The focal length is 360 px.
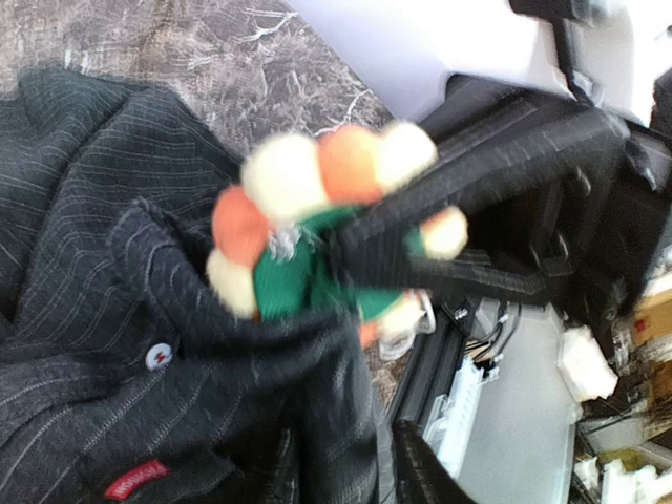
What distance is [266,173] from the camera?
65mm

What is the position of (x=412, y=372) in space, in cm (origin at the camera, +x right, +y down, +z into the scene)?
(8.2, 12.1, 34.0)

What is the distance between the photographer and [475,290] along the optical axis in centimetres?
9.3

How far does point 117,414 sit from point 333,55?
541 mm

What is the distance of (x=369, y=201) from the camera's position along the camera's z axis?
0.070 meters

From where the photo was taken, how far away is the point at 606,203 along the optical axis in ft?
0.296

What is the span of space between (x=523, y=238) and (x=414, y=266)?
0.160 feet

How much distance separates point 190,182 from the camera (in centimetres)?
20.9

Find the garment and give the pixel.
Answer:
[125,315]

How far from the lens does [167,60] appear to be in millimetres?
293

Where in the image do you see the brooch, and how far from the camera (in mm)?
(315, 236), 74 mm

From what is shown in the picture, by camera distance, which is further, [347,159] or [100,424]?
[100,424]

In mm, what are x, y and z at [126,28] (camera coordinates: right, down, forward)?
(-202, -220, 271)

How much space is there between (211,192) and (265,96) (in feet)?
0.648

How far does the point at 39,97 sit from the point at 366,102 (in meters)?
0.429

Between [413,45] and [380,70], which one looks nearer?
[413,45]

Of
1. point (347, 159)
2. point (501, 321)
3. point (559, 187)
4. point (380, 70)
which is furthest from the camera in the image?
point (380, 70)

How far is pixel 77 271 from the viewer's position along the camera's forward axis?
0.136m

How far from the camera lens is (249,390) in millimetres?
121
